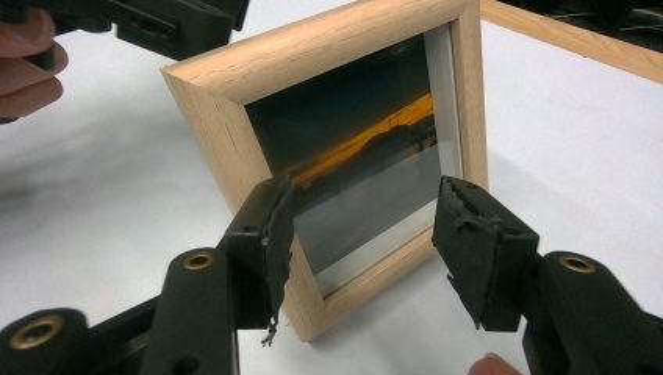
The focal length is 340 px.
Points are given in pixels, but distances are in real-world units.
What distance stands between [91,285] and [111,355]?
150 mm

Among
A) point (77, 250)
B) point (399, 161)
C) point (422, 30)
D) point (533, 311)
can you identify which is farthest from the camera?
point (77, 250)

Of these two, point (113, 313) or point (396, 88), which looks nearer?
point (396, 88)

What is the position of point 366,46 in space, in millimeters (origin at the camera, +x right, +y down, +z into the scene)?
(12, -48, 115)

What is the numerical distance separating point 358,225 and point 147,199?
146 millimetres

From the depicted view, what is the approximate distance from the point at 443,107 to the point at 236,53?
0.092 meters

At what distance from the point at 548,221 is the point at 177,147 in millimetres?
247

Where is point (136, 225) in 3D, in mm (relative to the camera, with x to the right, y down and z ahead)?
(-117, 23, 204)

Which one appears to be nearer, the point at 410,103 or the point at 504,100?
the point at 410,103

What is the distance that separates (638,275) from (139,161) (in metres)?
0.305

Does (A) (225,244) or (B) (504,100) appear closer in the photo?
(A) (225,244)

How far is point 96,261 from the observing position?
19.0 centimetres

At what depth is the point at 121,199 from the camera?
0.715ft

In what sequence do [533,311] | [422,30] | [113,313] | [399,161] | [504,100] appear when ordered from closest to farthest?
[533,311] → [422,30] → [399,161] → [113,313] → [504,100]

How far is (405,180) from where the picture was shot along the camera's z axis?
15.6 centimetres

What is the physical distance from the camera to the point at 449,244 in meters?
0.090

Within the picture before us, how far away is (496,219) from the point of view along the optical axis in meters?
0.073

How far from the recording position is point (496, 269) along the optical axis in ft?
0.230

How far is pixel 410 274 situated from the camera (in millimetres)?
176

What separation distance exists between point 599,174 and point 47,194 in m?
0.358

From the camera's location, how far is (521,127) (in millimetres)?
243

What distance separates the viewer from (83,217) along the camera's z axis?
0.689 feet

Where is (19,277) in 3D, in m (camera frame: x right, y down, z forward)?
(-0.171, 0.049, 0.185)
